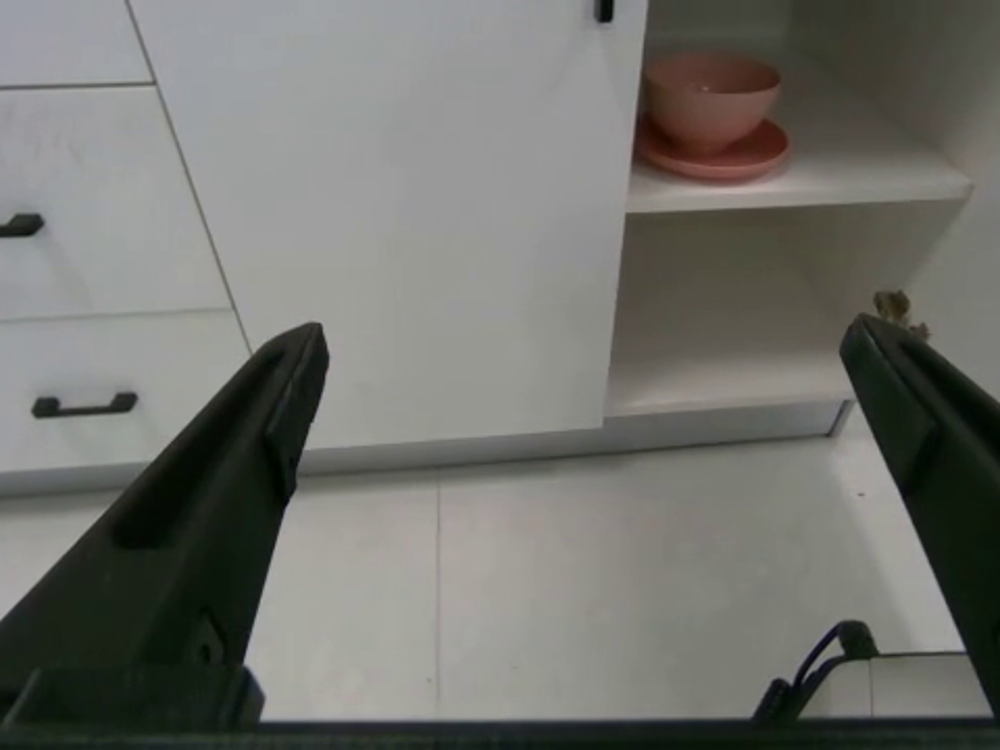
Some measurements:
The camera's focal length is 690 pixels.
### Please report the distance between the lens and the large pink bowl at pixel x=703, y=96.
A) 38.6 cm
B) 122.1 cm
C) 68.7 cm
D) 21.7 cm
C

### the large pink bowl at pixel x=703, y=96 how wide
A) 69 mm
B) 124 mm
B

